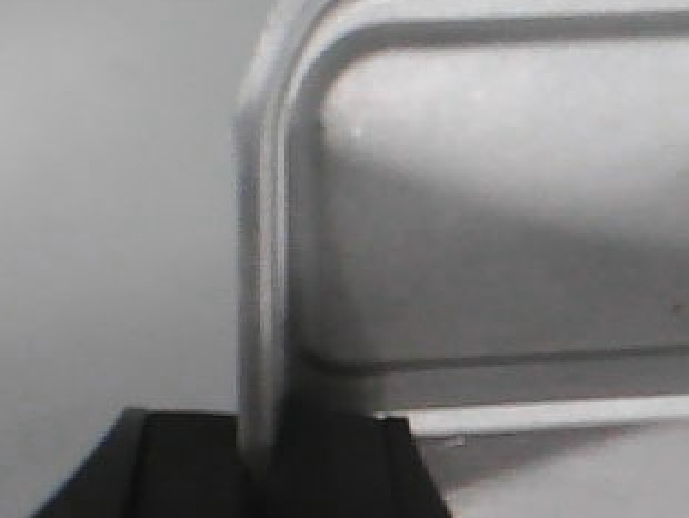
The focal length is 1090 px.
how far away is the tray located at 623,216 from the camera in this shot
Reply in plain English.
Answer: The distance from the camera to the tray located at 623,216 comes out to 0.150 meters.
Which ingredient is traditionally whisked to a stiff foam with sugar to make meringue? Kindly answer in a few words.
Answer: Egg whites
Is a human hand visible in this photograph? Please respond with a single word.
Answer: No
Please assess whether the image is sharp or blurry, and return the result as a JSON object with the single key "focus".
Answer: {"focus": "blurry"}
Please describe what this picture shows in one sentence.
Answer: The picture shows a close view of part of a grey, metallic-looking tray with a raised rim and rounded corners, with dark gripper fingers at the bottom edge against a plain grey surface.
